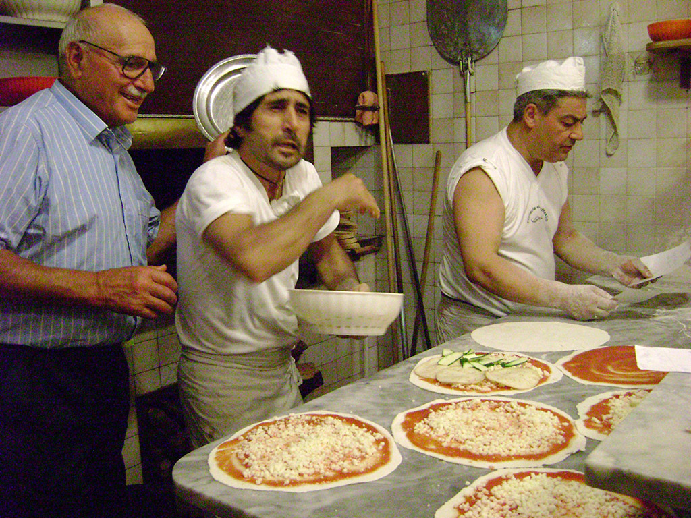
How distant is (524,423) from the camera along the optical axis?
4.38ft

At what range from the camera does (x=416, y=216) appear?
4.33 metres

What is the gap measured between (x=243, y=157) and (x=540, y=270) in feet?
4.55

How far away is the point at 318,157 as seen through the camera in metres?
3.89

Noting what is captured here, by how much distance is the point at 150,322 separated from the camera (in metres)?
2.85

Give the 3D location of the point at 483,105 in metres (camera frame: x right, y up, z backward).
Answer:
(0.89, 0.99, -3.92)

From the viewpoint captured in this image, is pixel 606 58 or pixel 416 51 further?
pixel 416 51

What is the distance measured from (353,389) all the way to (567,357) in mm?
688

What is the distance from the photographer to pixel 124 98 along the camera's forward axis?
191 centimetres

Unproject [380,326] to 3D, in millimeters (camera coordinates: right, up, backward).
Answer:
(92, -179, -1598)

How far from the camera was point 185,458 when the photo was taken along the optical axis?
4.12 ft

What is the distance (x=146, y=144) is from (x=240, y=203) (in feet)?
4.24

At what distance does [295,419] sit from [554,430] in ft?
1.89

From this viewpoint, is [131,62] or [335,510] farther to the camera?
[131,62]

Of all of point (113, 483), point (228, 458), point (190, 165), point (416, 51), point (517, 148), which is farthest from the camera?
point (416, 51)

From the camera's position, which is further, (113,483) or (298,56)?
(298,56)

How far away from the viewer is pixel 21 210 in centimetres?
162

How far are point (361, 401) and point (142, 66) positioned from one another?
124 centimetres

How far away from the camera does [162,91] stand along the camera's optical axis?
2.85 metres

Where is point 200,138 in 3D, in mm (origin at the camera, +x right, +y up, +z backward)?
(-694, 577, -2896)

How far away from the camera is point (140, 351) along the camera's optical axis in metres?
2.83

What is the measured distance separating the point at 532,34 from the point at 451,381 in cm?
282

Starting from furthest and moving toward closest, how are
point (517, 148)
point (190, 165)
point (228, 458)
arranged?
1. point (190, 165)
2. point (517, 148)
3. point (228, 458)
